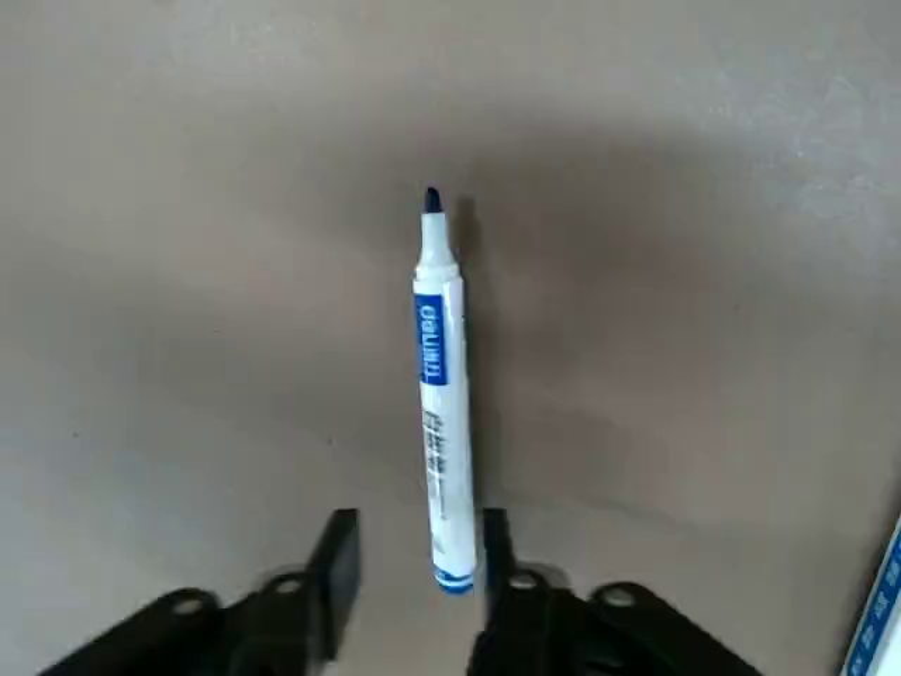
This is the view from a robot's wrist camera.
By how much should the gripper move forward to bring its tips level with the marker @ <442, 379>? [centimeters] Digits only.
1.4

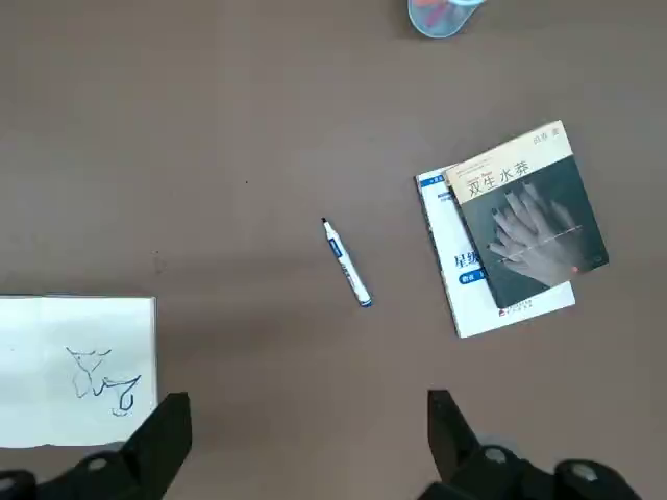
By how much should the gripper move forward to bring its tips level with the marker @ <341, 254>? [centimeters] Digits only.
40.0

